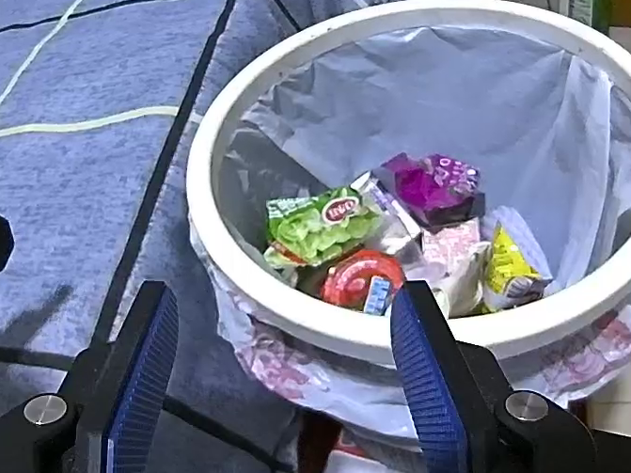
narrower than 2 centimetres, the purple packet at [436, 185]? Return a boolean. False
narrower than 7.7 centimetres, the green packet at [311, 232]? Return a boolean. True
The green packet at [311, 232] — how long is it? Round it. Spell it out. Six centimetres.
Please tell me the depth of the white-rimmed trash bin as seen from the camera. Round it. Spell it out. Thirty-one centimetres.
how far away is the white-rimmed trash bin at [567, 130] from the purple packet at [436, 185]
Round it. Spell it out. Nine centimetres.
